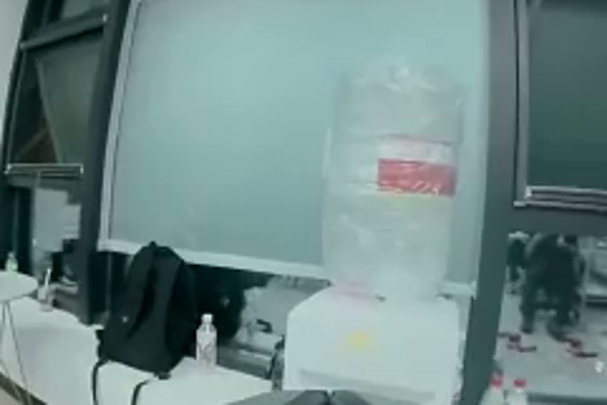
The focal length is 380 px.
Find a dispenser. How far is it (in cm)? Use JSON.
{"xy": [374, 333], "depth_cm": 60.7}
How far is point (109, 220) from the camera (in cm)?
164.5
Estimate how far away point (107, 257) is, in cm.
164.4
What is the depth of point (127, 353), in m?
1.256
